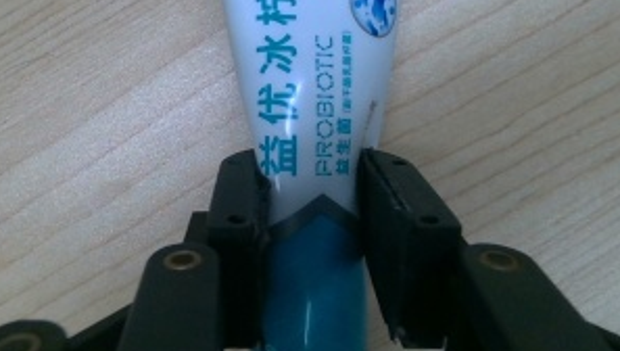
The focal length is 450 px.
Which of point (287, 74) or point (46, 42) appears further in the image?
point (46, 42)

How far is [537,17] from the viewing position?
113 millimetres

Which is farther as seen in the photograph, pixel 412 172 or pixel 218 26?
pixel 218 26

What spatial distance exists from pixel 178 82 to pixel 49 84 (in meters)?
0.035

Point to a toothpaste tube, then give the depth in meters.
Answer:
[307,38], 0.083 meters

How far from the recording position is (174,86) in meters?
0.114

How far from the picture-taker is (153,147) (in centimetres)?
11.6

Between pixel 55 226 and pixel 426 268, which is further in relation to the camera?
pixel 55 226

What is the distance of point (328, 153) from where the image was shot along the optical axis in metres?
0.088

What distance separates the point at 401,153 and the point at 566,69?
1.72 inches

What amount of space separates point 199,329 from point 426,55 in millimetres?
86

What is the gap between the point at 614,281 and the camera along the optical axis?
12.1cm

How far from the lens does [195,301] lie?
2.40 inches

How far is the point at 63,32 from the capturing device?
11.1 cm

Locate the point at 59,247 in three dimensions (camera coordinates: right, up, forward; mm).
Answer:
(-69, -20, 119)

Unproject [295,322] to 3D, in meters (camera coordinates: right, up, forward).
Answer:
(-0.003, -0.027, 0.085)

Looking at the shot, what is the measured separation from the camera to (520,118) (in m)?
0.116

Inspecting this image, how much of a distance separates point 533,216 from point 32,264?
134mm
